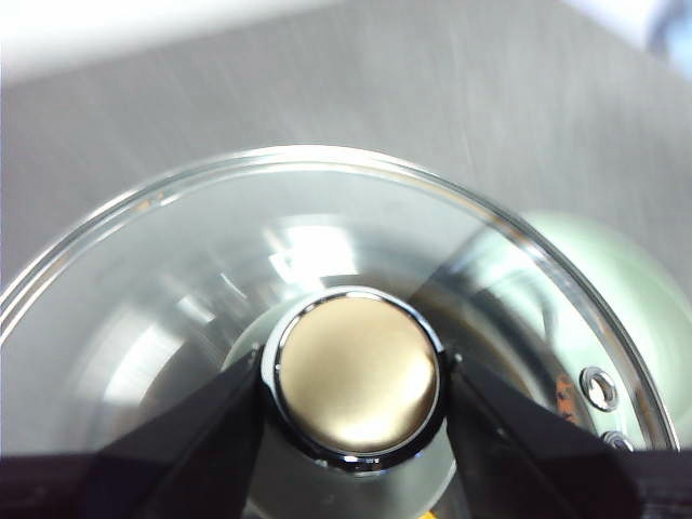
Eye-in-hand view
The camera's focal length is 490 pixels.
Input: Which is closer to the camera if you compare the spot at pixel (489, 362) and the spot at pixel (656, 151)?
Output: That would be the spot at pixel (489, 362).
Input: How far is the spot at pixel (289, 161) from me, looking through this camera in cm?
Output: Close to 20.0 centimetres.
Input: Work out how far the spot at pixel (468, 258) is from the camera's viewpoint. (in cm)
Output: The spot at pixel (468, 258) sits about 19.3 centimetres away.
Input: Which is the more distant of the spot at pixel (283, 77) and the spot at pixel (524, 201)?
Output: The spot at pixel (283, 77) is farther.
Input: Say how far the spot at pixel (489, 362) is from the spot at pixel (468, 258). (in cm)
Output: Just about 4.1 centimetres.
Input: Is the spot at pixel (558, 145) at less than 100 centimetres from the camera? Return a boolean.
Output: True
